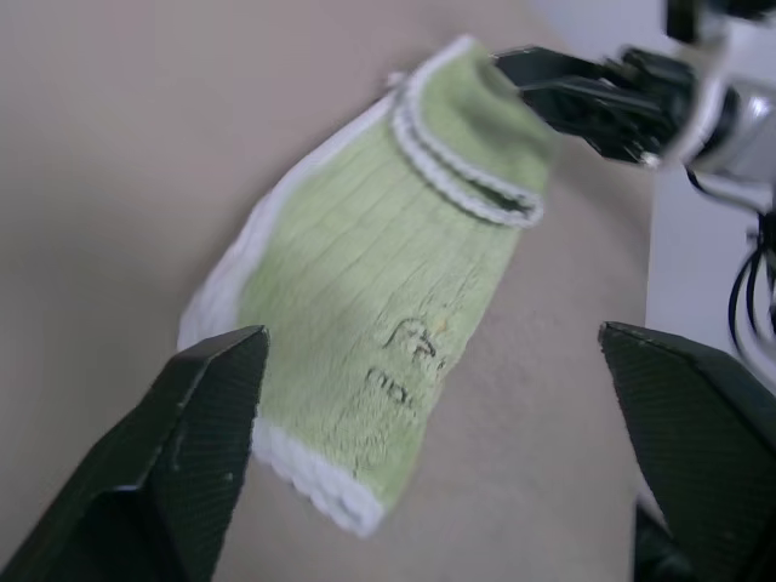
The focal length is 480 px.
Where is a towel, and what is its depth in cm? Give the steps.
Pixel: (370, 260)
Edges: (272, 190), (474, 329)
Span in pixels = √((474 − 272)² + (329 − 190)²) = 245 px
Physical span ≈ 12.3 cm
Depth = focal length × physical span ÷ span in pixels = 480 × 12.3 ÷ 245 = 24.1 cm
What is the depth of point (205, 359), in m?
0.075
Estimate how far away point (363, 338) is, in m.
0.206
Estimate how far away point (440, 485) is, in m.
0.199
